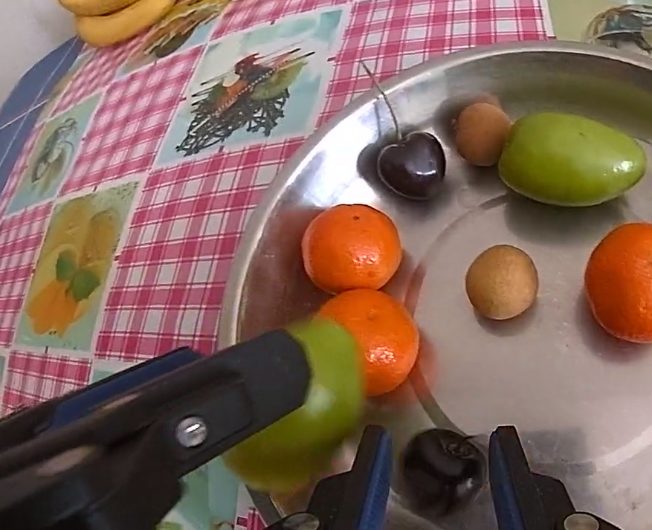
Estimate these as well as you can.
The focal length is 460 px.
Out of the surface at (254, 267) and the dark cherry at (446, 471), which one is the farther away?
The surface at (254, 267) lies farther out.

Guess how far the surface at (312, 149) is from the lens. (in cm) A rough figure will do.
About 19 cm from the camera.

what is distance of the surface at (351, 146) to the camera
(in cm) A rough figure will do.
I'd estimate 19 cm.

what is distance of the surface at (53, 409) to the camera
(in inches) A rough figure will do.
Somewhere near 4 in.

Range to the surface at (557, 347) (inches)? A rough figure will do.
Depth: 6 in.

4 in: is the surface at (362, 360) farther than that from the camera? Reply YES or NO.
YES

